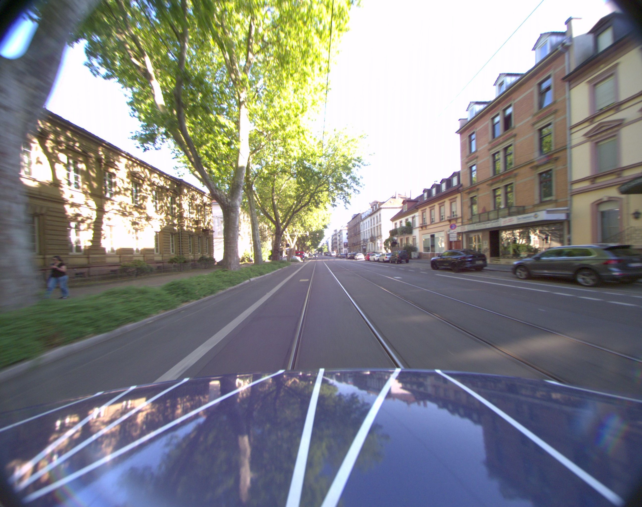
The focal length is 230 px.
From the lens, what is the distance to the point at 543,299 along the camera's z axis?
7.48m

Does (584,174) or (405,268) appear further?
(405,268)

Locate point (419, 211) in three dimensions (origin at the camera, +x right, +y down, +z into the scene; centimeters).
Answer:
(1525, -697, 3539)

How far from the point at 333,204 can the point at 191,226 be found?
17.7m

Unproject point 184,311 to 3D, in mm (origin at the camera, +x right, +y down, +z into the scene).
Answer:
(-4260, 1718, 6950)

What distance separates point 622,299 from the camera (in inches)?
295

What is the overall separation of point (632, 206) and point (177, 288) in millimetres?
22171

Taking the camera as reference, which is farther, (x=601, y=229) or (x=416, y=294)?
(x=601, y=229)

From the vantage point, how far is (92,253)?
15.9 meters

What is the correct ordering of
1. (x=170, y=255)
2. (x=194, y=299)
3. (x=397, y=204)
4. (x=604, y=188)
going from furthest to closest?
(x=397, y=204) > (x=170, y=255) > (x=604, y=188) > (x=194, y=299)

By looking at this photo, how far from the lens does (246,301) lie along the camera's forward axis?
27.5ft

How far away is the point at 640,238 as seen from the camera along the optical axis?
11656 millimetres

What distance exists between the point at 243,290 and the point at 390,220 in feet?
158

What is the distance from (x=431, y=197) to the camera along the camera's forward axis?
3232 centimetres

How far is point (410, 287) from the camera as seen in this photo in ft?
33.4

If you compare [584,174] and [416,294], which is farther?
[584,174]

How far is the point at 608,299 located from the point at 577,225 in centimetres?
1023

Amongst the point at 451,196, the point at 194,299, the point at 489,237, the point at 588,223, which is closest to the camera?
the point at 194,299

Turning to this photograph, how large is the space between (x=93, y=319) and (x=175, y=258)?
1985 cm

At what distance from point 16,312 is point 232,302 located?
488cm

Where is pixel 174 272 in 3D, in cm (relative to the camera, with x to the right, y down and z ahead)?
(-1553, 172, 2367)

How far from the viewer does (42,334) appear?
367cm

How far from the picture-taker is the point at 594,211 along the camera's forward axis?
13.5m
